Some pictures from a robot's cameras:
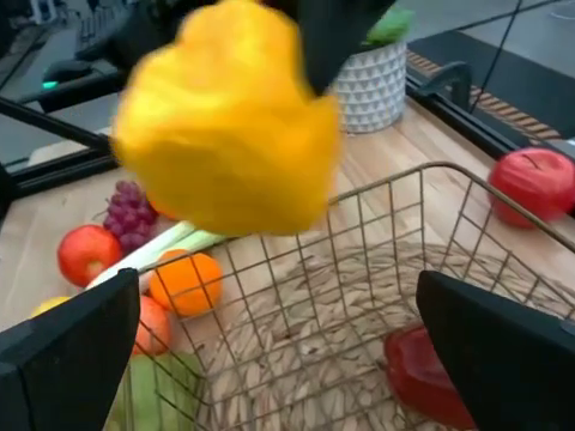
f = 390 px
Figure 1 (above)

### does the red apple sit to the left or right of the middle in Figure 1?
left

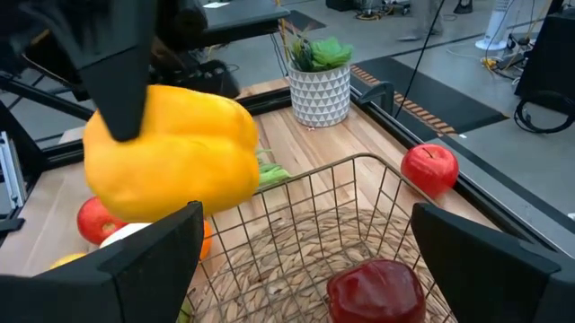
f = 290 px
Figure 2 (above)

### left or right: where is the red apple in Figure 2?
right

